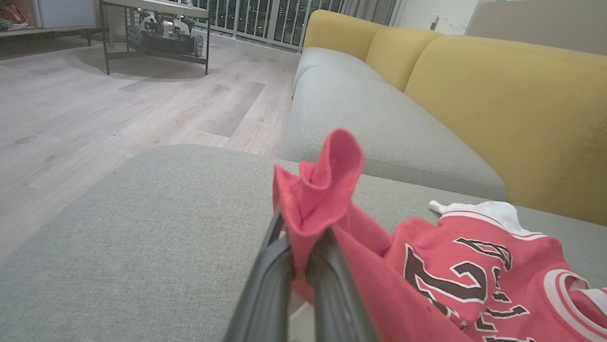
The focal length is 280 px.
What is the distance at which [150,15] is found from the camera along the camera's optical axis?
211.3 centimetres

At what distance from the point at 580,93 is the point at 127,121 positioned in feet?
4.888

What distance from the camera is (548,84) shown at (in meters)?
0.672

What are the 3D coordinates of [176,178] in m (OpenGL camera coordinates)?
(-0.160, -0.009, -0.341)

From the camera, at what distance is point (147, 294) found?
206mm

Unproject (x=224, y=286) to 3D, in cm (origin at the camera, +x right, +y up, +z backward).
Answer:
(-6.4, -9.4, -22.4)

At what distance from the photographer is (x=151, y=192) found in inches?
12.11

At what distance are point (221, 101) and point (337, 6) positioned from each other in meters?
2.109

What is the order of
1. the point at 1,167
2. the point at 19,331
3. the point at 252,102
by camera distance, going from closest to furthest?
the point at 19,331, the point at 1,167, the point at 252,102

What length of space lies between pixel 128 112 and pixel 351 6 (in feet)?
8.327

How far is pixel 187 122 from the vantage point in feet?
4.163

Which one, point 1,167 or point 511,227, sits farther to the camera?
point 1,167

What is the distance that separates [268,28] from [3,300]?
3.377 m

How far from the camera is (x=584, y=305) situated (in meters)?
0.248

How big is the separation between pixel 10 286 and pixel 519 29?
1.628 meters

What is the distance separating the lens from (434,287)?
20.5 centimetres

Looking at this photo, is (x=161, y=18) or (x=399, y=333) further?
(x=161, y=18)

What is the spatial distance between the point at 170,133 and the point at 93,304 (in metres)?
1.065

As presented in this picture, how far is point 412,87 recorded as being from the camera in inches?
54.55

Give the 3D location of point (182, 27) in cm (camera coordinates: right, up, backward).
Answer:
(-105.4, 125.0, -227.4)

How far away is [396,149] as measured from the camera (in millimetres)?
651

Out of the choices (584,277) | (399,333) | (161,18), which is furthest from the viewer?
(161,18)

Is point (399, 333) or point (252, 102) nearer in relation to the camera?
point (399, 333)
